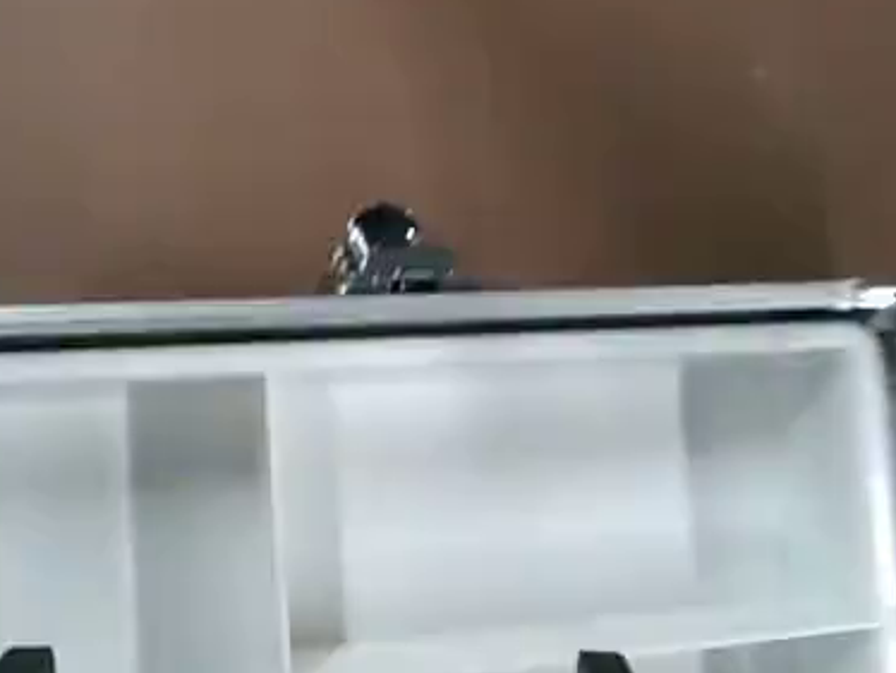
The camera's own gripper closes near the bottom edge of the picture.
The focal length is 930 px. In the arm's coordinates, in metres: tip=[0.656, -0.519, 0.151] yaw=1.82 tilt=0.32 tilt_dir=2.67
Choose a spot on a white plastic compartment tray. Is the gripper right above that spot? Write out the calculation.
White plastic compartment tray: pixel (315, 568)
Going straight down, the gripper lands at: (276, 602)
Error right in the picture ≈ 0.010 m
Error up in the picture ≈ 0.008 m
Picture right, in the arm's axes = (cos(yaw), sin(yaw)) = (cos(1.82), sin(1.82)) = (-0.247, 0.969)
Picture up, in the arm's axes = (-sin(yaw), cos(yaw)) = (-0.969, -0.247)
Move = error right * picture right + error up * picture up = 0.010 * (-0.247, 0.969) + 0.008 * (-0.969, -0.247) = (-0.010, 0.008) m
New position = tip + move = (0.656, -0.519) + (-0.010, 0.008) = (0.646, -0.511) m
Distance to move = sqrt((-0.010)^2 + 0.008^2) = 0.013 m
Lined up (within 0.02 m)? 0.013 < 0.02, so yes
